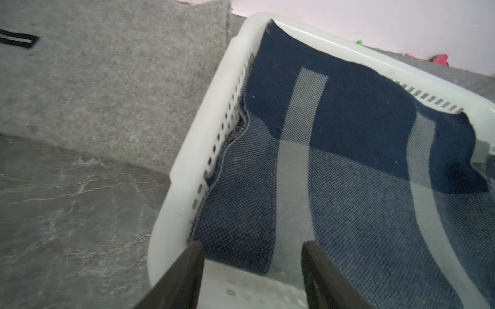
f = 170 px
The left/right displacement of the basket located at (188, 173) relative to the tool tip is 4 centimetres left.
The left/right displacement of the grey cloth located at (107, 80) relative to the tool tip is 16 centimetres left.
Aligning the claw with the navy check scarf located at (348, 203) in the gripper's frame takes 9 centimetres right and 2 centimetres down.
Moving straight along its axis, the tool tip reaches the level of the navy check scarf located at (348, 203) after 6 centimetres.
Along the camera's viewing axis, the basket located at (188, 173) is 11 centimetres out.
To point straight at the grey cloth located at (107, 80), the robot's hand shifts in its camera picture up.
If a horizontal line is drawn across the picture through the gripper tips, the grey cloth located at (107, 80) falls above it.
